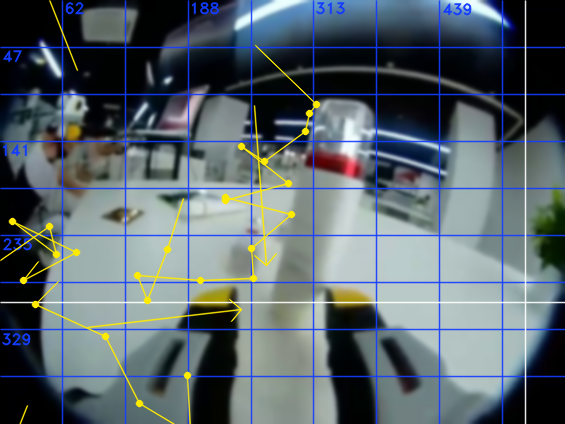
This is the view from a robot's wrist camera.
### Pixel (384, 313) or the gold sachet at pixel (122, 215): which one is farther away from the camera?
The gold sachet at pixel (122, 215) is further away.

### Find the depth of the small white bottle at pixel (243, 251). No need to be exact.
About 18 cm.

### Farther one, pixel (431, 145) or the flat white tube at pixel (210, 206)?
I think pixel (431, 145).

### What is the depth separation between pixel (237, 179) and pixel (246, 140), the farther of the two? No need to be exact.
Pixel (246, 140) is farther by 146 cm.

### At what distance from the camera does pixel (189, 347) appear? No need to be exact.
Around 4 cm.

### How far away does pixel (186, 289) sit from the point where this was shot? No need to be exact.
About 14 cm.

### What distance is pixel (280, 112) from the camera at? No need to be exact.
About 502 cm.

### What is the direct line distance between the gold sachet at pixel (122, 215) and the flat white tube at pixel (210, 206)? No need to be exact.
Straight line: 17 cm.

